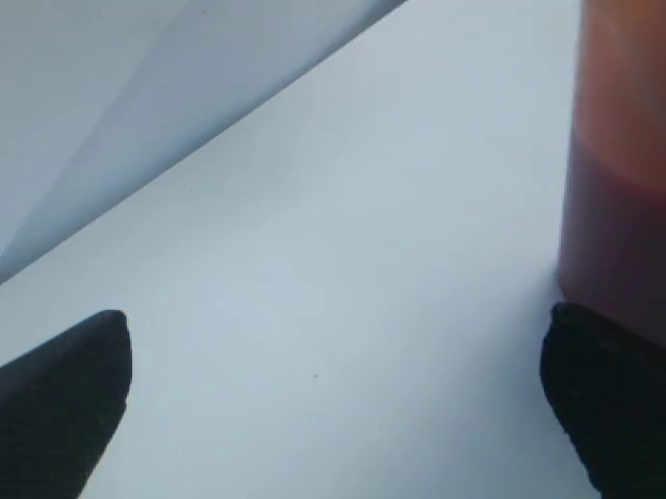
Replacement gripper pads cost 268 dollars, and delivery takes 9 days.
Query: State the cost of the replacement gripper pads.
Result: 268 dollars
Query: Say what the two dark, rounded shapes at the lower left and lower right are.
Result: The gripper's fingers
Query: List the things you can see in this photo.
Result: A pale flat surface, a blurry reddish object, and two dark gripper fingers are in view.
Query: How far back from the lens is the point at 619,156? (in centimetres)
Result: 13.3 centimetres
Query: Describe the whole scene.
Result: The camera looks closely at a pale, bluish-white surface with a few tiny specks and a darker diagonal edge at the upper left. A blurry reddish object, lighter at the top and darker below, is partly visible at the right. Two dark gripper fingers poke in from the lower left and lower right.
